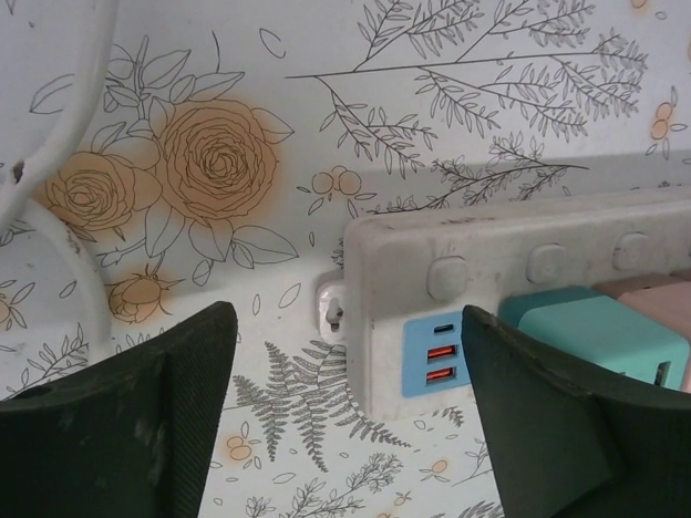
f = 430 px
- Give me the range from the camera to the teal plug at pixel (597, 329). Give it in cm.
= 13.9
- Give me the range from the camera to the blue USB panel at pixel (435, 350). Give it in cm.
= 16.7
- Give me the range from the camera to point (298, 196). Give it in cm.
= 16.1
